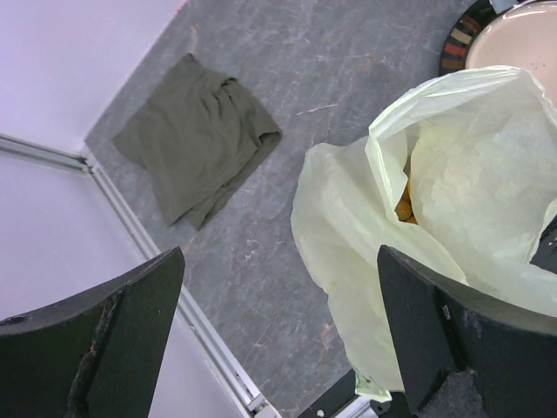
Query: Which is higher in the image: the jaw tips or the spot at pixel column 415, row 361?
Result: the jaw tips
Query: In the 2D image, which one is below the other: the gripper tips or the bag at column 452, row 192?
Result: the gripper tips
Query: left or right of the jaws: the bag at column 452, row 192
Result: right
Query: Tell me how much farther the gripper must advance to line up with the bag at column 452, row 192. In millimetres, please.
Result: 102 mm
